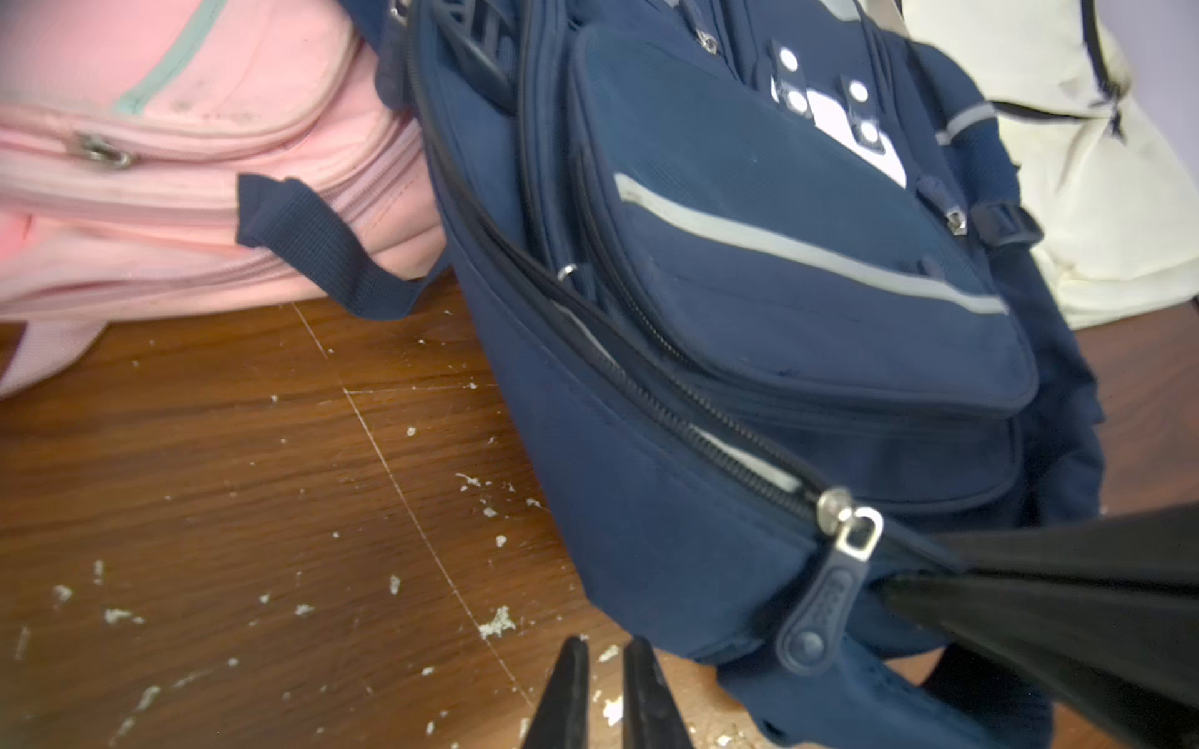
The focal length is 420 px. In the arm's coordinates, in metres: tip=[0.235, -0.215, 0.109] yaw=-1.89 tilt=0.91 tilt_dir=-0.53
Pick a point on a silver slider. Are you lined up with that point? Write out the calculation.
Silver slider: at (838, 507)
Where the gripper would land if it went straight down: (540, 600)
Error right in the picture ≈ 0.057 m
Error up in the picture ≈ 0.023 m
Picture right, in the arm's axes = (cos(yaw), sin(yaw)) = (cos(-1.89), sin(-1.89)) = (-0.314, -0.949)
Picture up, in the arm's axes = (-sin(yaw), cos(yaw)) = (0.949, -0.314)
Move = error right × picture right + error up × picture up = 0.057 × (-0.314, -0.949) + 0.023 × (0.949, -0.314) = (0.004, -0.061) m
Target = tip + move = (0.235, -0.215) + (0.004, -0.061) = (0.239, -0.276) m
Distance to move = √(0.004² + (-0.061)²) = 0.061 m
Lined up (within 0.02 m)? 0.061 ≥ 0.02, so no
